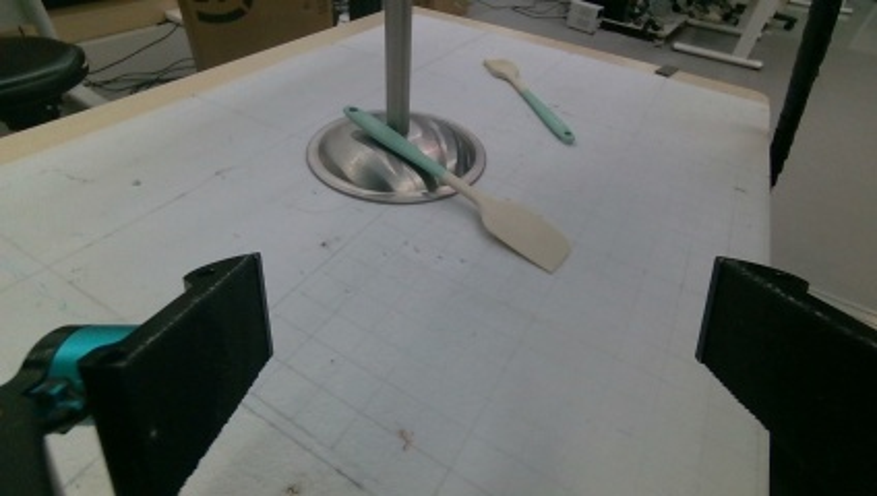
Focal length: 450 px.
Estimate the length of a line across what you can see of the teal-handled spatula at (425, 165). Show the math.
True size ≈ 20.3 cm
Edges: (343, 111), (564, 258)
Size in pixels = √((564 − 343)² + (258 − 111)²) = 265 px
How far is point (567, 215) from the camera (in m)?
0.332
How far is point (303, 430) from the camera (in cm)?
19.7
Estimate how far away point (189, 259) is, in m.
0.268
